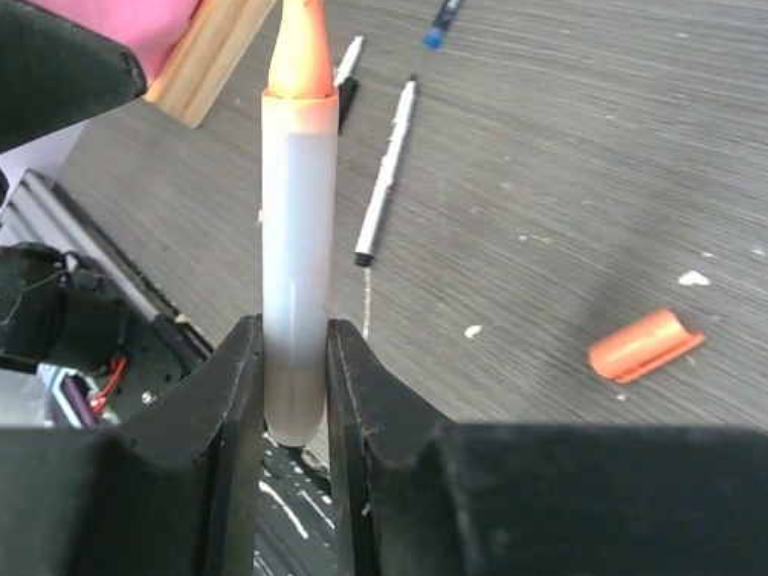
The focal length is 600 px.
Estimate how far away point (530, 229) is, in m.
0.324
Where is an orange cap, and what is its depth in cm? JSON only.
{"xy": [651, 343], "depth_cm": 25.6}
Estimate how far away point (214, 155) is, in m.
0.509
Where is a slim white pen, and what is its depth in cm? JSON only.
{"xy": [371, 225], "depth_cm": 37.9}
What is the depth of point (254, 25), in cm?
51.9
